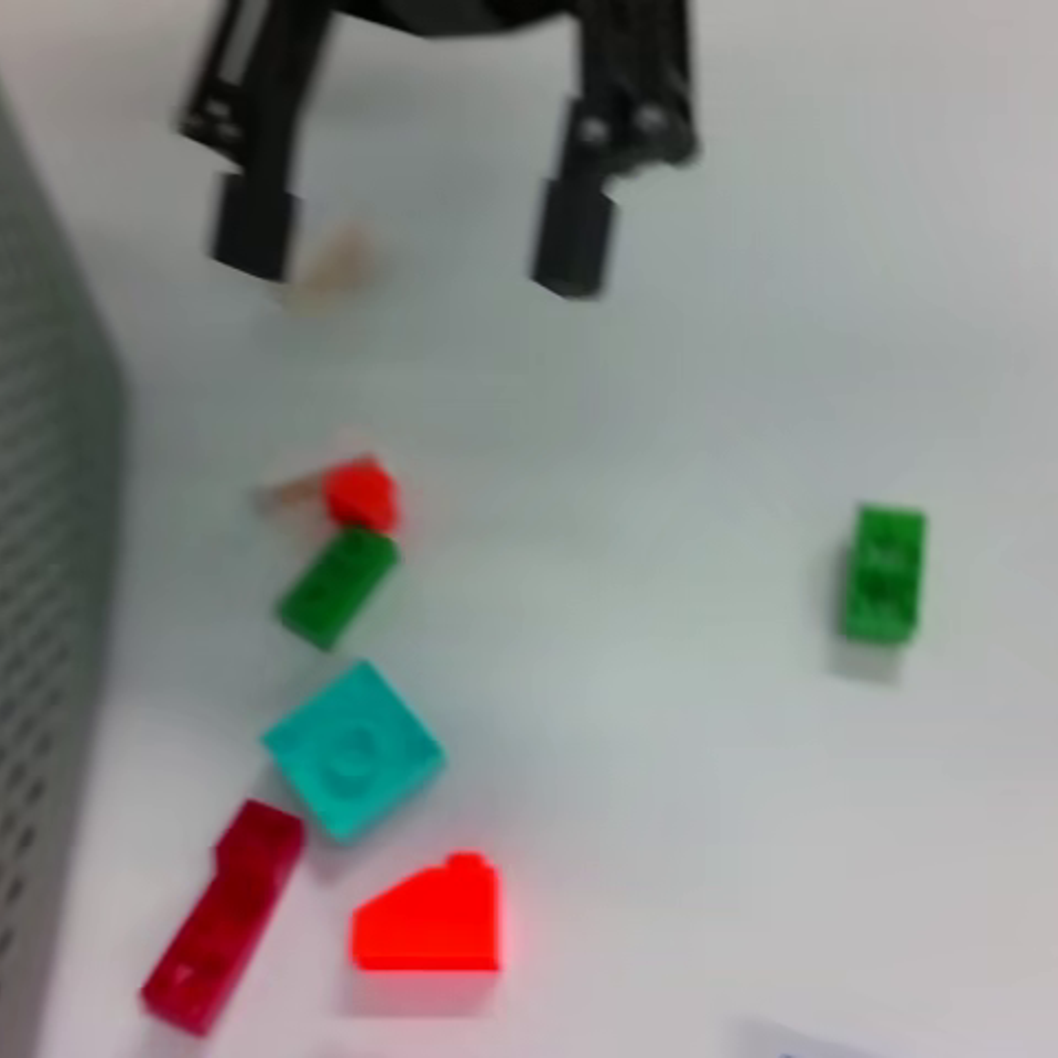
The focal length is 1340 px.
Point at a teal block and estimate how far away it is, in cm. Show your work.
Pixel: (351, 750)
Opposite edges: (300, 794), (408, 711)
Size in the image = √((408 - 300)² + (794 - 711)²) = 136 px
Physical size ≈ 3.1 cm
Distance from the camera = focal length × physical size / size in the image = 1340 × 3.1 / 136 = 30.5 cm
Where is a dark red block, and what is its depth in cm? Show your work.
Pixel: (190, 986)
Opposite edges: (199, 902), (260, 934)
Size in the image = √((260 - 199)² + (934 - 902)²) = 69 px
Physical size ≈ 1.6 cm
Distance from the camera = focal length × physical size / size in the image = 1340 × 1.6 / 69 = 31.1 cm
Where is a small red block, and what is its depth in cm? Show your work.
Pixel: (439, 920)
Opposite edges: (355, 912), (499, 912)
Size in the image = 499 - 355 = 144 px
Physical size ≈ 3.0 cm
Distance from the camera = focal length × physical size / size in the image = 1340 × 3.0 / 144 = 27.9 cm
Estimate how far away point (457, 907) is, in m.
0.286
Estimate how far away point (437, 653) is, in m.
0.328
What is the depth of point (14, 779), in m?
0.271
